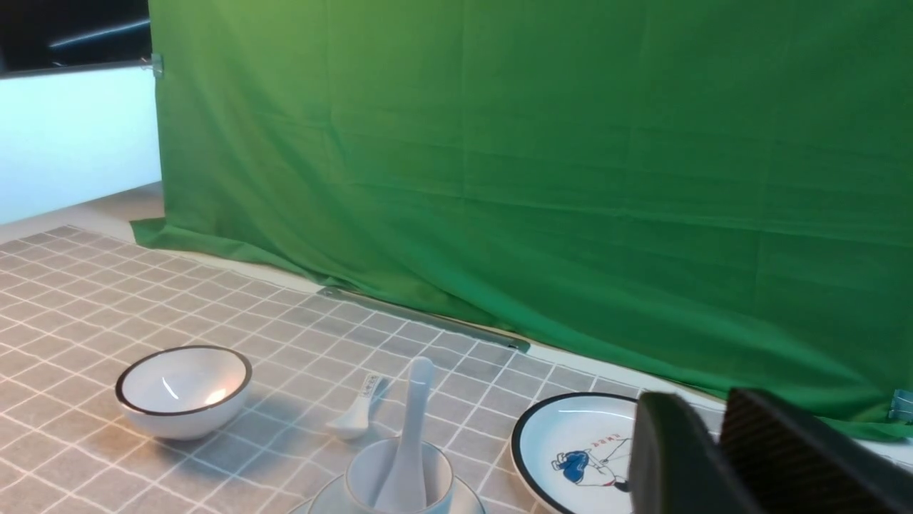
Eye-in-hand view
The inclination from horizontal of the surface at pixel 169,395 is 23 degrees.
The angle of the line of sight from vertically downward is 67 degrees.
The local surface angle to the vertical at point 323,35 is 4 degrees.
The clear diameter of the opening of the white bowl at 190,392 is 10.4cm.
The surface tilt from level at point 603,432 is 5 degrees.
